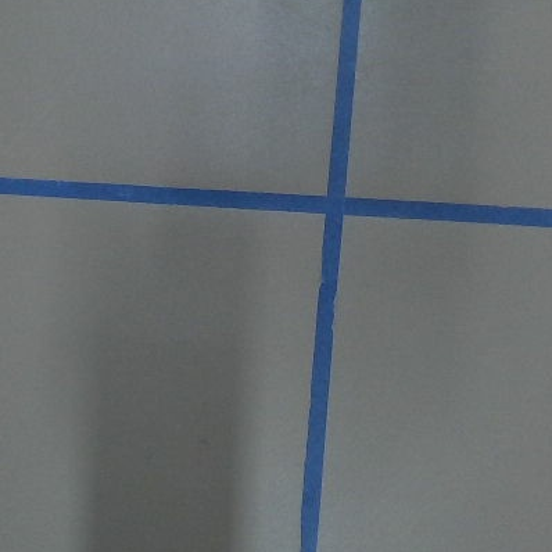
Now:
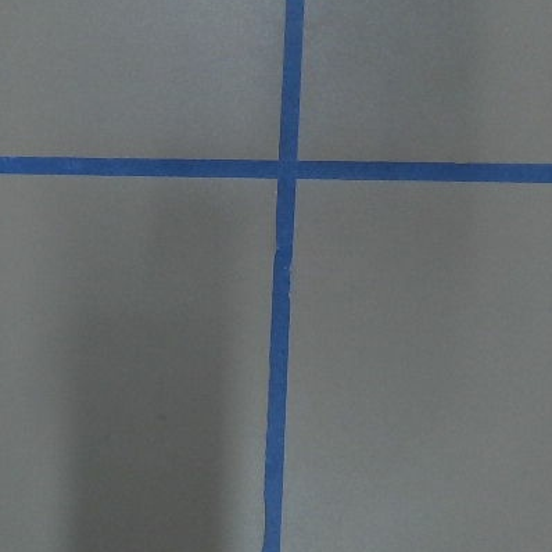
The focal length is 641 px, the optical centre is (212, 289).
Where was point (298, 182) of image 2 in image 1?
[345, 218]
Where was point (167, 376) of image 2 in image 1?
[209, 402]
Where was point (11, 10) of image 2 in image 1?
[70, 38]
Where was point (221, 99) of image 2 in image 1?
[272, 134]
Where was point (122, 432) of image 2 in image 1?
[163, 454]
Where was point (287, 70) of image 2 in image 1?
[338, 109]
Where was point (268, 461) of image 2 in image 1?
[305, 489]
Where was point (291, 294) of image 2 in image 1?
[334, 327]
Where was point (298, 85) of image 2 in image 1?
[349, 124]
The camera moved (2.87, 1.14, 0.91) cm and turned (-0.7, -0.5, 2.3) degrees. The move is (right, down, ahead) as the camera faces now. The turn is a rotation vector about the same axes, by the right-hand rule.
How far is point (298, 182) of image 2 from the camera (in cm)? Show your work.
Match in image 1: (345, 218)
Lens distortion: small
Without the rotation = (345, 218) rotated by (0.7, 0.5, -2.3) degrees = (348, 205)
Shift in x = 348 - 298 = 50 px
Pixels from centre = 348 - 212 = 136 px
Depth = (focal length * move right - pixels from centre * move ahead) / shift = (641 * 2.87 - 136 * 0.91) / 50 = (1839.67 - 123.76) / 50 = 1715.91 / 50 = 34.3 cm
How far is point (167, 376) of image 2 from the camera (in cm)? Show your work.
Match in image 1: (209, 402)
Lens distortion: small
Without the rotation = (209, 402) rotated by (0.7, 0.5, -2.3) degrees = (219, 394)
Shift in x = 219 - 167 = 52 px
Pixels from centre = 219 - 212 = 7 px
Depth = (focal length * move right - pixels from centre * move ahead) / shift = (641 * 2.87 - 7 * 0.91) / 52 = (1839.67 - 6.37) / 52 = 1833.3 / 52 = 35.3 cm
